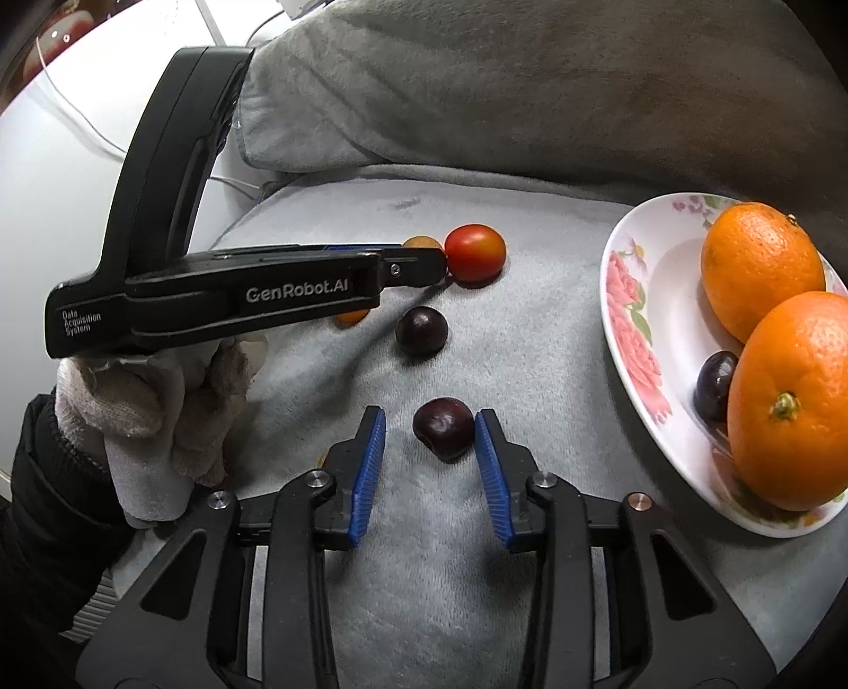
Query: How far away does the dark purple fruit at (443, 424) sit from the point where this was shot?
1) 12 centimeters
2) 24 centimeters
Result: 1
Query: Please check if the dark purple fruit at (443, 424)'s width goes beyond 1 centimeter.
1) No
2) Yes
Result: 2
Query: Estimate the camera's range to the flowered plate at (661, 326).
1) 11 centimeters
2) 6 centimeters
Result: 1
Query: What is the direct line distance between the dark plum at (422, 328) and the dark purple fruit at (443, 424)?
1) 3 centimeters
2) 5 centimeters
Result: 2
